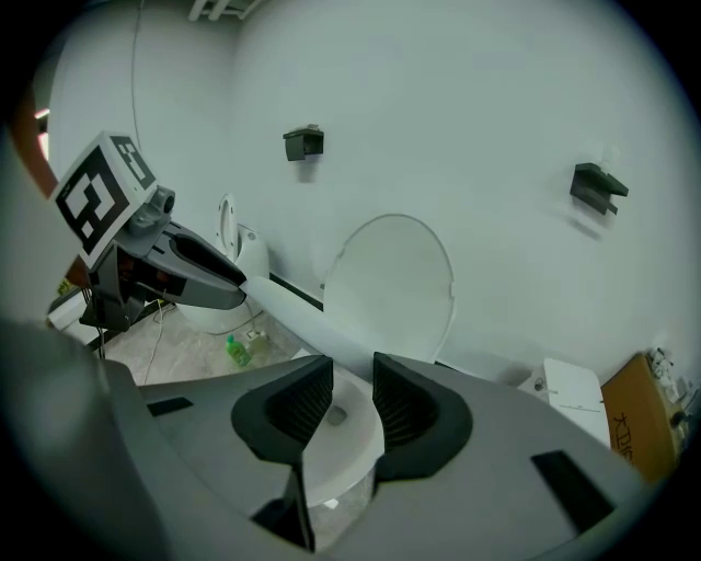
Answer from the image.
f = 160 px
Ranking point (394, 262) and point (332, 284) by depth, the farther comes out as point (332, 284).
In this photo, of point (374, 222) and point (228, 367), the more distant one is point (228, 367).
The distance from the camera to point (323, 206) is 31.3 inches.
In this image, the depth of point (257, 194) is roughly 41.4 inches.
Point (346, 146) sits 23.3 inches from the camera.
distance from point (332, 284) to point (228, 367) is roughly 34.4 inches
